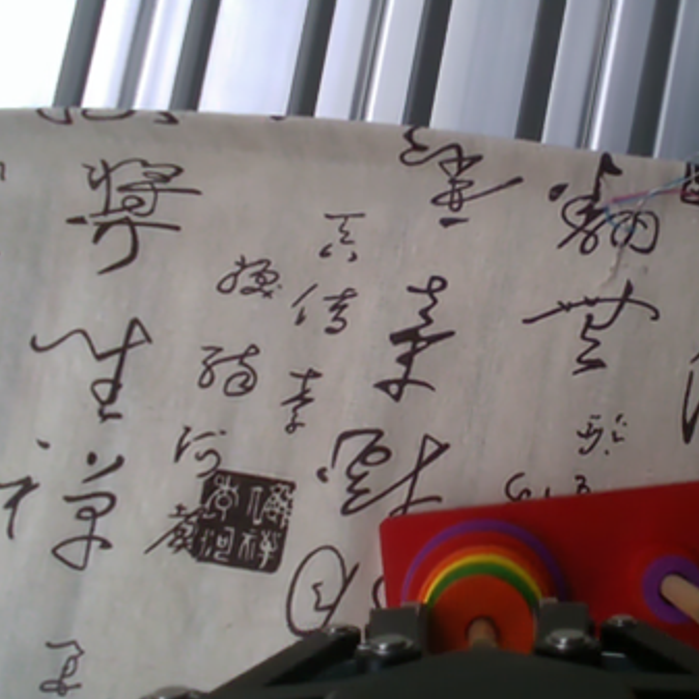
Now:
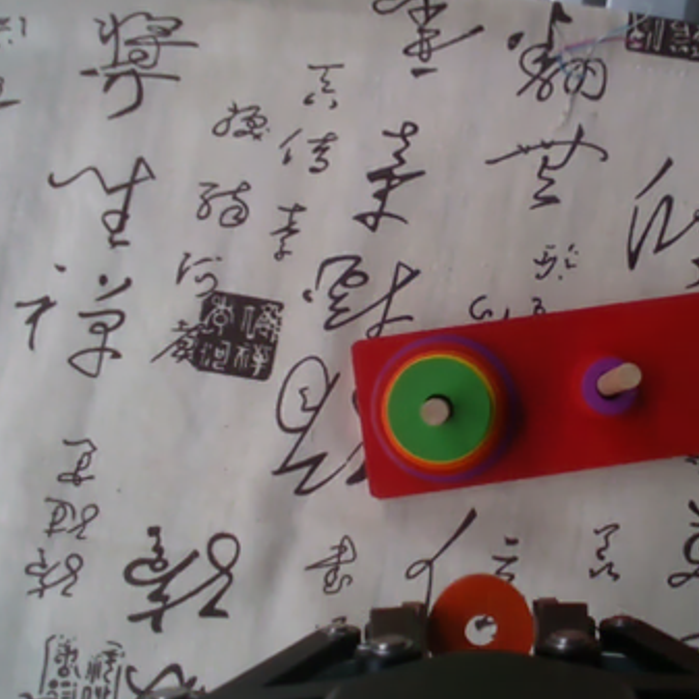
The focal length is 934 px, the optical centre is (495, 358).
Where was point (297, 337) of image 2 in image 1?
[310, 522]
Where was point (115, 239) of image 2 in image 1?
[105, 411]
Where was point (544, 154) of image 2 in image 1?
[588, 312]
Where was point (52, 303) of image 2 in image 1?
[35, 485]
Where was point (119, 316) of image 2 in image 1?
[109, 499]
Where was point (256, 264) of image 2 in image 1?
[264, 438]
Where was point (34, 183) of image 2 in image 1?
[14, 347]
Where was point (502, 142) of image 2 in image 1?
[541, 298]
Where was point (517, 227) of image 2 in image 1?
[558, 394]
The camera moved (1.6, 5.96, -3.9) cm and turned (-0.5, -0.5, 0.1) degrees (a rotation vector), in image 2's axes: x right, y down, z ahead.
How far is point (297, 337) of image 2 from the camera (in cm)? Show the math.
In image 1: (310, 522)
Lens distortion: small
With the camera's turn undone = (310, 522) rotated by (0.5, 0.5, -0.1) degrees = (319, 514)
Shift in y = 514 - 337 = 177 px
Pixels from centre = 514 - 358 = 156 px
Depth = (focal length × move down - pixels from centre × move ahead) / shift = (934 × 5.96 - 156 × (-3.9)) / 177 = (5566.64 - (-608.4)) / 177 = 6175.04 / 177 = 34.9 cm
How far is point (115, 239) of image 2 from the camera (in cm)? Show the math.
In image 1: (105, 411)
Lens distortion: small
With the camera's turn undone = (105, 411) rotated by (0.5, 0.5, -0.1) degrees = (115, 403)
Shift in y = 403 - 239 = 164 px
Pixels from centre = 403 - 358 = 45 px
Depth = (focal length × move down - pixels from centre × move ahead) / shift = (934 × 5.96 - 45 × (-3.9)) / 164 = (5566.64 - (-175.5)) / 164 = 5742.14 / 164 = 35.0 cm
